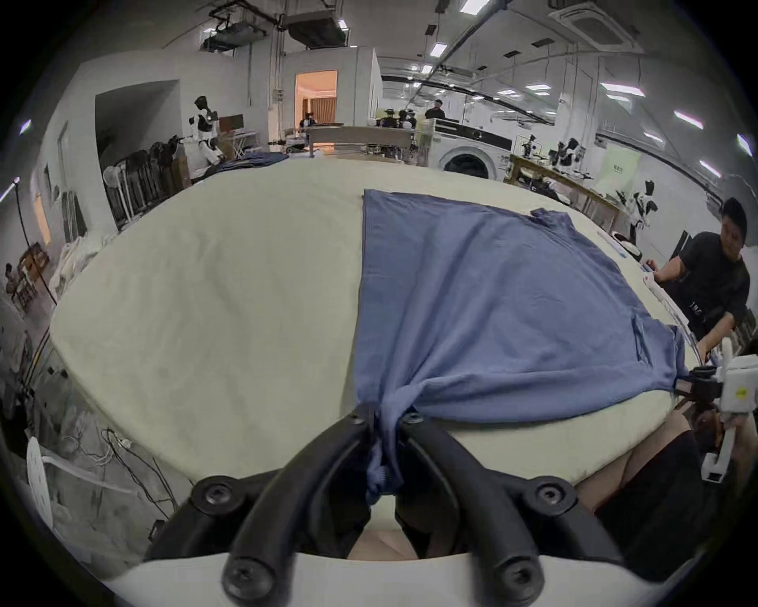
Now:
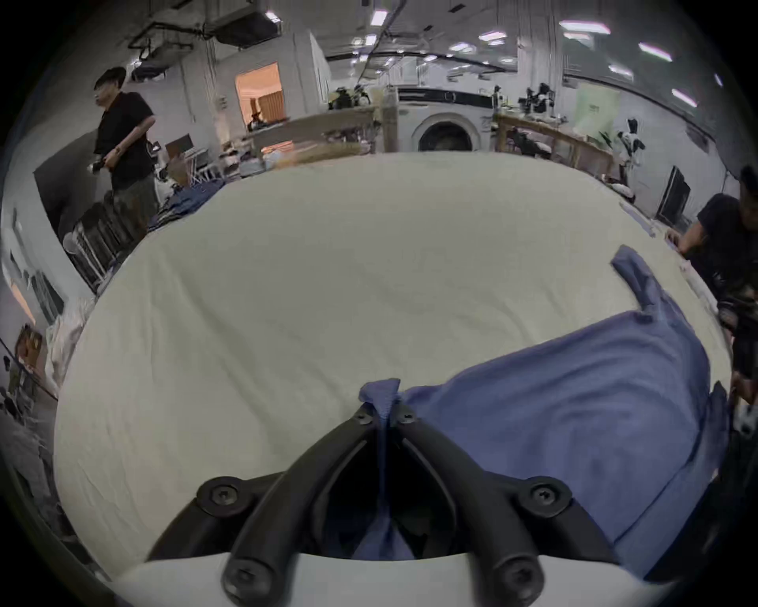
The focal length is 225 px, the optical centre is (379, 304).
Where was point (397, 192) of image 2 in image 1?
[415, 183]
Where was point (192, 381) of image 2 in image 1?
[279, 217]
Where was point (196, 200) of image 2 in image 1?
[268, 160]
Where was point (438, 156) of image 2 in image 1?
[452, 175]
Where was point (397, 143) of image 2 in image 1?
[426, 164]
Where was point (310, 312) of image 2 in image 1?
[357, 206]
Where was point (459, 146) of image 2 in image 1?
[477, 177]
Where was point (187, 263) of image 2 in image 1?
[270, 185]
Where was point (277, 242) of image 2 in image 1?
[338, 186]
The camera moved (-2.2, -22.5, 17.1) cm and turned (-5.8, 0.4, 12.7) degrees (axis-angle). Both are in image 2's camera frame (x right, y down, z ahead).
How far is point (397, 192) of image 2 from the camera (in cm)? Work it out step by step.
In image 1: (415, 183)
Lens distortion: too large to triangulate
Depth by eye: about 40.6 cm
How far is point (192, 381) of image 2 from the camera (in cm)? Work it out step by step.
In image 1: (279, 217)
Lens distortion: too large to triangulate
Depth by eye: about 16.9 cm
